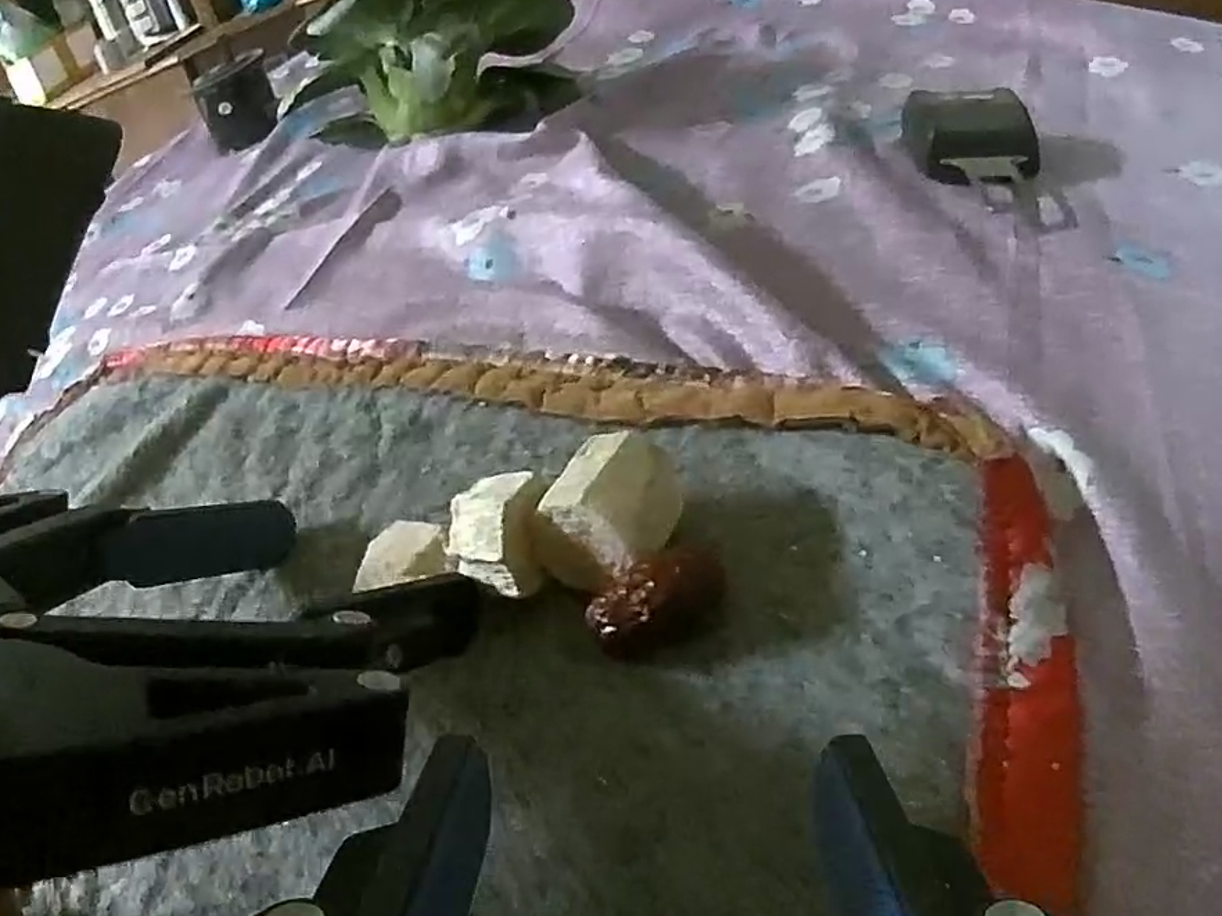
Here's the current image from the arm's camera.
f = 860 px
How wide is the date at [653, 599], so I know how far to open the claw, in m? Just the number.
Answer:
0.020
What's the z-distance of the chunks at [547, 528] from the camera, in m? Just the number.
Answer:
0.185
